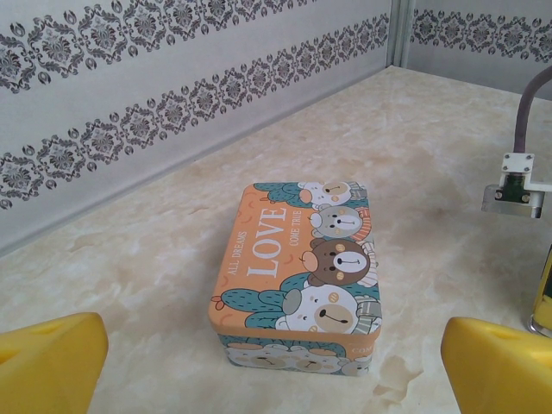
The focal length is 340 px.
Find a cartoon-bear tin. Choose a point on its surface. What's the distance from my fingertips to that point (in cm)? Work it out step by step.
Where the fingertips would meet: pixel (273, 333), depth ~ 9.4 cm
Cartoon-bear tin: pixel (296, 306), depth ~ 25.2 cm
Ahead = object depth - fingertip depth = 25.2 - 9.4 = 15.8 cm
Right of the fingertips ~ 1.8 cm
Down from the fingertips ~ 3.7 cm
Distance = sqrt(ahead**2 + right**2 + down**2) = sqrt(15.8**2 + 1.8**2 + 3.7**2) = 16.3 cm
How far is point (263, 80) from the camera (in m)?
0.635
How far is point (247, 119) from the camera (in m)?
0.649
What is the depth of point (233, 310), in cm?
25.6
